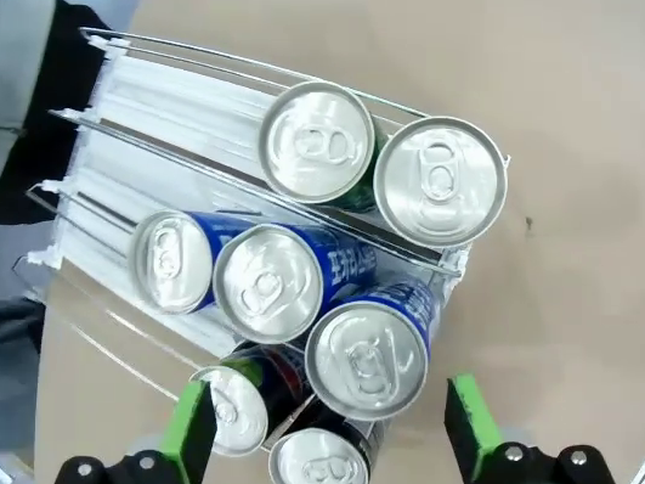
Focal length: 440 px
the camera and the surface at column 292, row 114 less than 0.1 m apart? no
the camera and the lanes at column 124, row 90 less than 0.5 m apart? yes
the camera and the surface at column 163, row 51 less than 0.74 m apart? yes
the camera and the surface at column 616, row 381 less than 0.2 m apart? no
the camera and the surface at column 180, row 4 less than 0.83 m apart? yes
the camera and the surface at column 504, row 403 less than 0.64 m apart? yes
